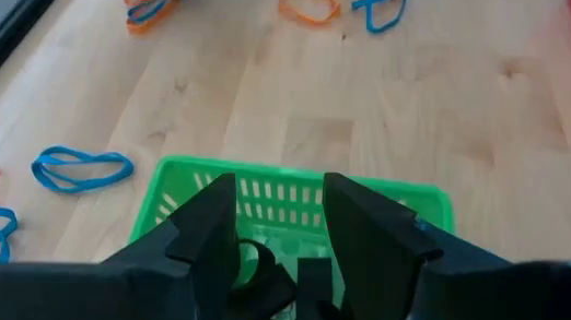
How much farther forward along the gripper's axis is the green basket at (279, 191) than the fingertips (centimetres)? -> Around 7.7 cm to go.
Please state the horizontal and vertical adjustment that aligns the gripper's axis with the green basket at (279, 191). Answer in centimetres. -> Go 0.8 cm to the right and 4.2 cm down.
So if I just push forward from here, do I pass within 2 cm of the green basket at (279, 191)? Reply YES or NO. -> NO.
